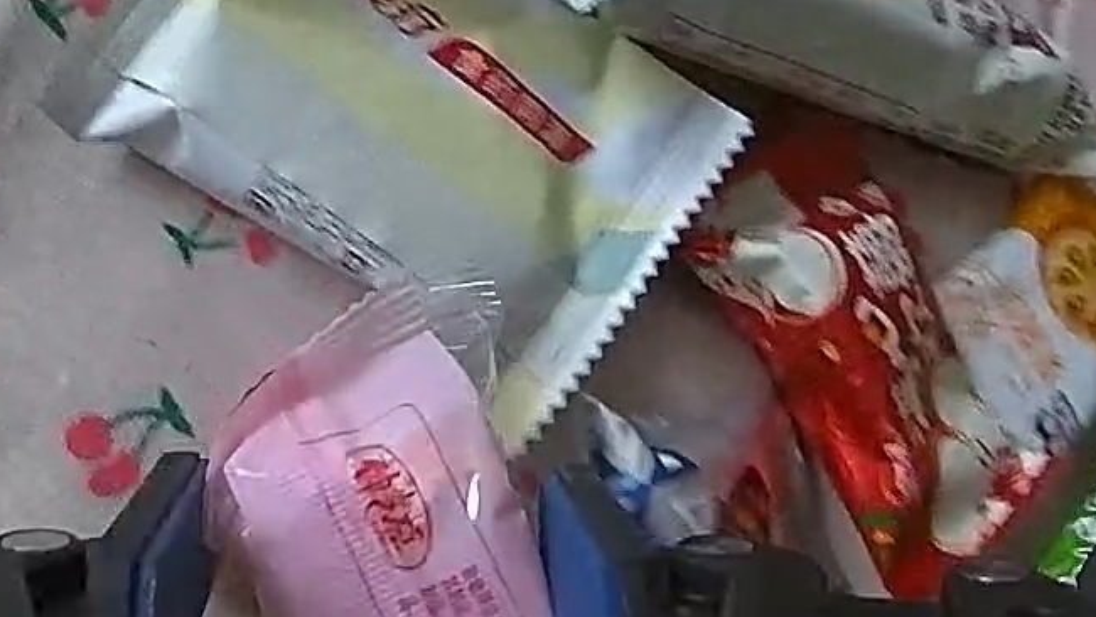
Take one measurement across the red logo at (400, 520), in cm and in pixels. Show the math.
Physical size ≈ 1.5 cm
Opposite edges: (369, 446), (419, 564)
Size in the image = √((419 − 369)² + (564 − 446)²) = 128 px
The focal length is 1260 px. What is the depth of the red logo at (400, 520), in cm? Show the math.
Depth = focal length × physical size / size in the image = 1260 × 1.5 / 128 = 14.8 cm
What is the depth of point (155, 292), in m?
0.18
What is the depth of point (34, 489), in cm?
16.3
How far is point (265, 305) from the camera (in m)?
0.18
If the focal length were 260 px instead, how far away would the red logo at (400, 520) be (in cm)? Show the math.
Depth = focal length × physical size / size in the image = 260 × 1.5 / 128 = 3.0 cm
